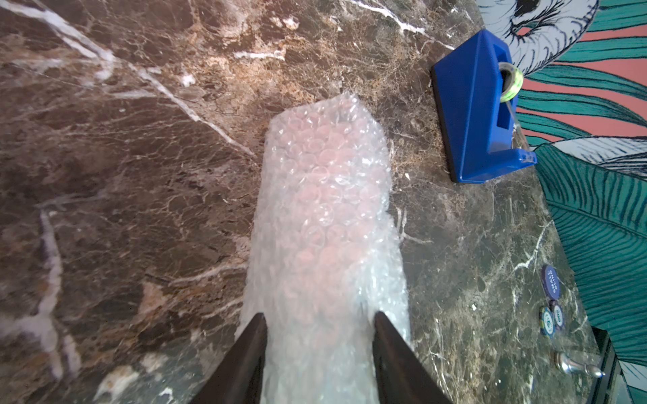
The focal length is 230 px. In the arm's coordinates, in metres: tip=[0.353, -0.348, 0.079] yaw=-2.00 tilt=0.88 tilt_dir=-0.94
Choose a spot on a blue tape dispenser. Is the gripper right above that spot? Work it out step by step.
Blue tape dispenser: pixel (479, 105)
Going straight down, the gripper lands at: (318, 324)
Offset right in the picture ≈ 0.211 m
Offset up in the picture ≈ 0.180 m
Picture right, in the arm's axes = (cos(yaw), sin(yaw)) = (cos(-2.00), sin(-2.00)) = (-0.416, -0.909)
Picture up, in the arm's axes = (-sin(yaw), cos(yaw)) = (0.909, -0.416)
Move = offset right · picture right + offset up · picture up = 0.211 · (-0.416, -0.909) + 0.180 · (0.909, -0.416) = (0.076, -0.267) m
Target = tip + move = (0.353, -0.348) + (0.076, -0.267) = (0.429, -0.615) m
Distance to move = √(0.076² + (-0.267)²) = 0.278 m
Lined up (within 0.02 m)? 0.278 ≥ 0.02, so no
